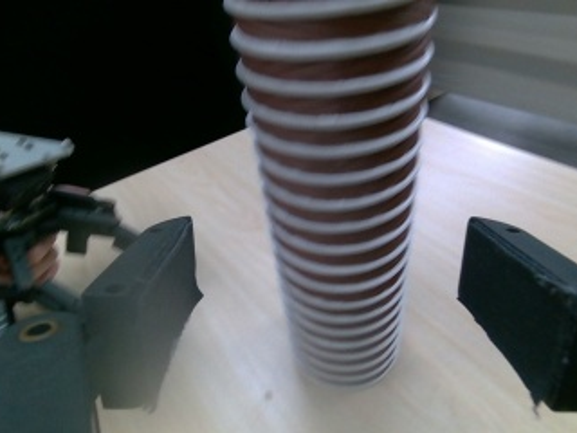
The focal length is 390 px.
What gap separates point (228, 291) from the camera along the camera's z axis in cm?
38.0

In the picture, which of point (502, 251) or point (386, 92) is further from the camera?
point (386, 92)

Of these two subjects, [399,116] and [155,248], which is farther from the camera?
[399,116]

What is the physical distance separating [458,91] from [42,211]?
5.451 feet

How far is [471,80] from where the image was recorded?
155.0 centimetres

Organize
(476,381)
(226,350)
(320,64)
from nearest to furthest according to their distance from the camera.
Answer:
(320,64) → (476,381) → (226,350)

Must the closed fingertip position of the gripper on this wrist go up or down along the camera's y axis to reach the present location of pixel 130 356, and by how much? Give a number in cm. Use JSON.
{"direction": "down", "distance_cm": 1.8}

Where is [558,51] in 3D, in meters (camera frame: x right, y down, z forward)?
(0.899, -0.551, 1.284)

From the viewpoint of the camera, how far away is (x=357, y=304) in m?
0.229

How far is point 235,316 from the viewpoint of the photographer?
13.96 inches

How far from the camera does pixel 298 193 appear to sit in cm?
18.8

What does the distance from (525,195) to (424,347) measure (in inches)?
9.59

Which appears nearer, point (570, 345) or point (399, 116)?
point (570, 345)

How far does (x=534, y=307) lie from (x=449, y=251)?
0.332 metres

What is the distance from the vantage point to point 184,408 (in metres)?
0.292

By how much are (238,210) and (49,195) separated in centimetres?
20.7

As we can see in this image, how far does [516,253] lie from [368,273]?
0.138 meters

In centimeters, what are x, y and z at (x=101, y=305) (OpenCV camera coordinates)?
(-3.2, 1.5, 6.7)

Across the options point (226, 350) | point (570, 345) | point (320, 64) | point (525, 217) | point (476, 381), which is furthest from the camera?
point (525, 217)

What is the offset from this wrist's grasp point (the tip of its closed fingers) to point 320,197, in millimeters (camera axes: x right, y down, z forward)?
(5, -15, 71)

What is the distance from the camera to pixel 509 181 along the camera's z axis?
464 millimetres

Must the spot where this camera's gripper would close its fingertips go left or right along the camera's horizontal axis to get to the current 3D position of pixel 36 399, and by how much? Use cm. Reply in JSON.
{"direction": "left", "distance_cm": 4.2}

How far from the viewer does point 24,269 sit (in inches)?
10.93

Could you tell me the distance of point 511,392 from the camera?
27.5 centimetres

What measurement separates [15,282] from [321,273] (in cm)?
21.8

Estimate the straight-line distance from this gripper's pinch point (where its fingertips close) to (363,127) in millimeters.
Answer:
68

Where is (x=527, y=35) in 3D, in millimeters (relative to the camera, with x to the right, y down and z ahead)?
(826, -627, 1332)
